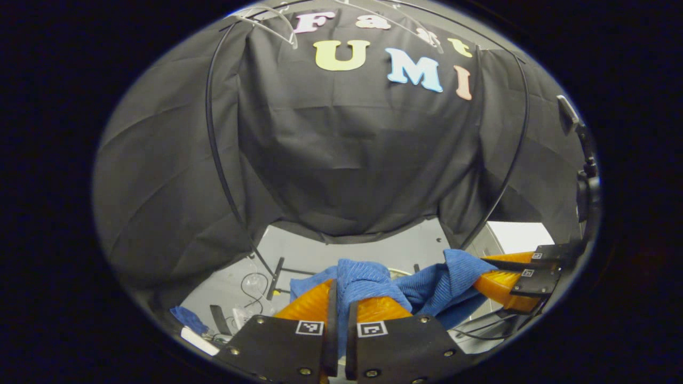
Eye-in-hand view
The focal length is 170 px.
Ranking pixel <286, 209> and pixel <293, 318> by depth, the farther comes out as pixel <286, 209>.
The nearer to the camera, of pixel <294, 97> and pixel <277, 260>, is pixel <294, 97>.
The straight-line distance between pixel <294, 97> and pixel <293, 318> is 94.8 centimetres.
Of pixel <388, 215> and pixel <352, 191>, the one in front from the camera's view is pixel <352, 191>.
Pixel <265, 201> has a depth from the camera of 111.0 centimetres.
